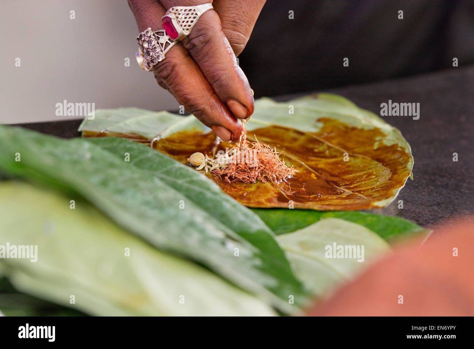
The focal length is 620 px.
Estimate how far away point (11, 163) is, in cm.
19.3
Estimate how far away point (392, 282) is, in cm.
16.7
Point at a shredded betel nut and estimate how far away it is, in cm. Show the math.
Pixel: (245, 163)
Edges: (187, 159), (295, 170)
Apparent size = √((295 - 187)² + (170 - 159)²) = 109 px
True size ≈ 4.8 cm
Depth = focal length × true size / apparent size = 620 × 4.8 / 109 = 27.3 cm
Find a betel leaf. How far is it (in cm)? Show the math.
Pixel: (304, 143)
Edges: (84, 122), (411, 167)
Apparent size = √((411 - 84)² + (167 - 122)²) = 330 px
True size ≈ 16.4 cm
Depth = focal length × true size / apparent size = 620 × 16.4 / 330 = 30.8 cm
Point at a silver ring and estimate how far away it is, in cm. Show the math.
Pixel: (182, 20)
Edges: (166, 30), (210, 3)
Apparent size = √((210 - 166)² + (30 - 3)²) = 52 px
True size ≈ 2.1 cm
Depth = focal length × true size / apparent size = 620 × 2.1 / 52 = 25.0 cm
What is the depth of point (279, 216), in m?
0.235
